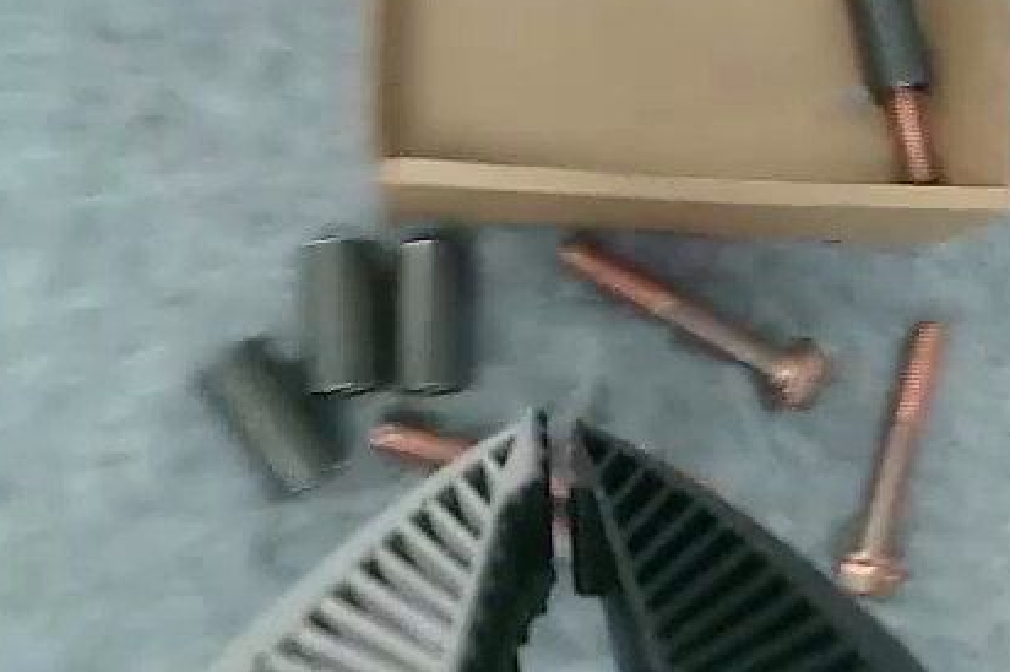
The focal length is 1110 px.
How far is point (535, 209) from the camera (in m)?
0.240
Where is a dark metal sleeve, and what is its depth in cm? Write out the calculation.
Position in the image: (888, 38)
Opposite edges: (855, 34), (917, 19)
Apparent size = √((917 - 855)² + (34 - 19)²) = 64 px
Physical size ≈ 1.6 cm
Distance from the camera = focal length · physical size / apparent size = 1110 · 1.6 / 64 = 27.8 cm
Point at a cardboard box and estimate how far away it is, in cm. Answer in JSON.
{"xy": [611, 25], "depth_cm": 27.6}
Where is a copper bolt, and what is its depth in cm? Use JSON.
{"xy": [873, 572], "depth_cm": 26.3}
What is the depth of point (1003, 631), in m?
0.281
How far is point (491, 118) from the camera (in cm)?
26.5
